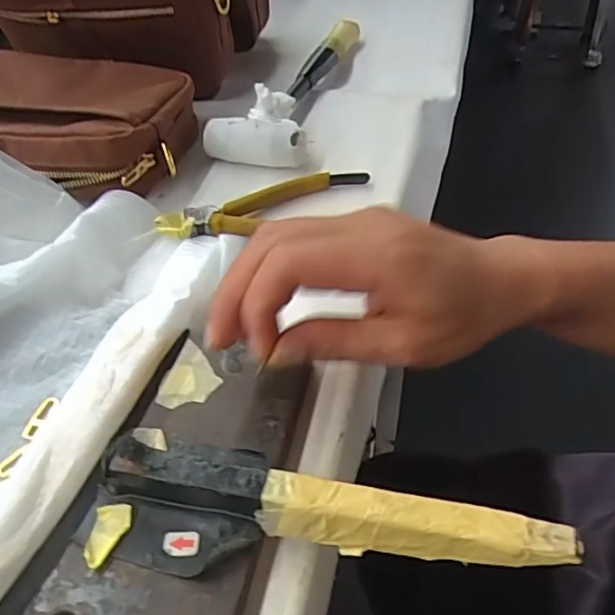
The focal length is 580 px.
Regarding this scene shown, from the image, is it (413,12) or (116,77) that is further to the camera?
(413,12)

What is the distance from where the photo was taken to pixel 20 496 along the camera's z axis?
0.718 ft

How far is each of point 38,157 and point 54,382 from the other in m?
0.174

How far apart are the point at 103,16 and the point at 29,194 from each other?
177mm

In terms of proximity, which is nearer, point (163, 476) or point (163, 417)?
point (163, 476)

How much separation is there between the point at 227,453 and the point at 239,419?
18 mm

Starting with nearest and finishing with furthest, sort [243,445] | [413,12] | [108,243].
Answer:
[243,445], [108,243], [413,12]

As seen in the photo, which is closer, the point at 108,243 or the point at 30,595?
the point at 30,595

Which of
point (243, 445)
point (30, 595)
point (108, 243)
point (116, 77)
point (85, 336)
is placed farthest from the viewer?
point (116, 77)

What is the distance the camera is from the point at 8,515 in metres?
0.214

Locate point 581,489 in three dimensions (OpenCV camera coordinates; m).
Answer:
(0.232, 0.154, 0.487)

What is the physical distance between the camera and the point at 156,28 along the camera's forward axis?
44.1cm

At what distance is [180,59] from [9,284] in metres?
0.269

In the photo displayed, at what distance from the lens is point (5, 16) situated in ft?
1.479

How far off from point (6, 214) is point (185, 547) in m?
0.224

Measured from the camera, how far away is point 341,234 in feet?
0.770

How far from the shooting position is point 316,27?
0.820 m

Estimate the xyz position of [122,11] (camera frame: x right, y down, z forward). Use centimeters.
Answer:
(-13.8, -22.1, 42.9)

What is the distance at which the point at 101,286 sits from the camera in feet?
1.071

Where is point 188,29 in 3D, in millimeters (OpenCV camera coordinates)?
(-92, -216, 447)

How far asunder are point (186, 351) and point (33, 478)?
92 mm

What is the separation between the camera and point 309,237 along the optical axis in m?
0.233

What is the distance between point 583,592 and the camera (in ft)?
1.373
